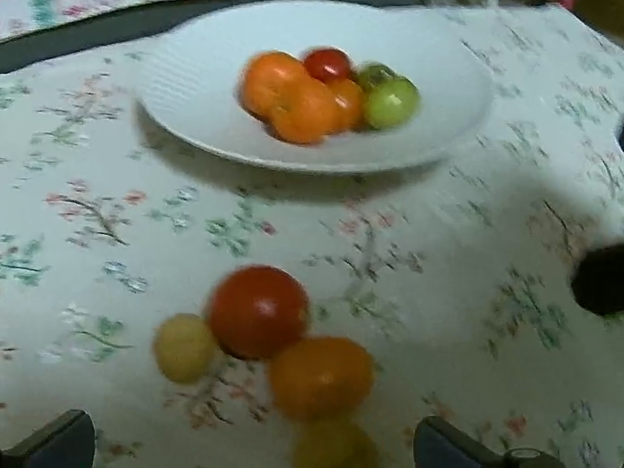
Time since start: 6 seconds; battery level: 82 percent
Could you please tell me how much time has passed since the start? 6 seconds have passed since the start.
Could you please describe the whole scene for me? A white plate holding small red, orange and green tomato-like fruits sits on a pale tablecloth with a floral pattern. In front of it, more small round fruits in red, orange and yellow lie directly on the cloth. Dark gripper parts show at the edges of the slightly blurry view.
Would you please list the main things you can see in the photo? White plate, small colourful tomato-like fruits, floral tablecloth, dark gripper parts
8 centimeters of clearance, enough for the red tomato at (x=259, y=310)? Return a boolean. True
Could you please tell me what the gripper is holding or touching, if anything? The gripper does not appear to be holding anything.
